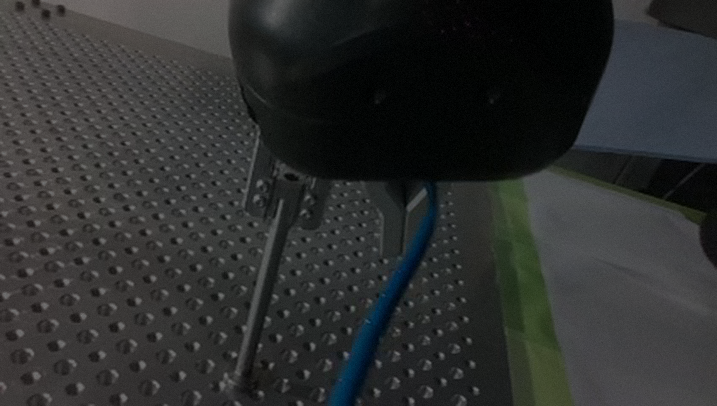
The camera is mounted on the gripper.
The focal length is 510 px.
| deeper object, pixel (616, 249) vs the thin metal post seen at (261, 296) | pixel (616, 249) |
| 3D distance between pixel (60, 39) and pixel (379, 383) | 50.4 cm |
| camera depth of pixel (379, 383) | 28.7 cm |
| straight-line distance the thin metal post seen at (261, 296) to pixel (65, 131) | 27.5 cm |
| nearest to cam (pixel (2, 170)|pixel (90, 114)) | pixel (2, 170) |
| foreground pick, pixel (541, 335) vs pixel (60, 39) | pixel (541, 335) |
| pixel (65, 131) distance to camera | 40.4 cm |
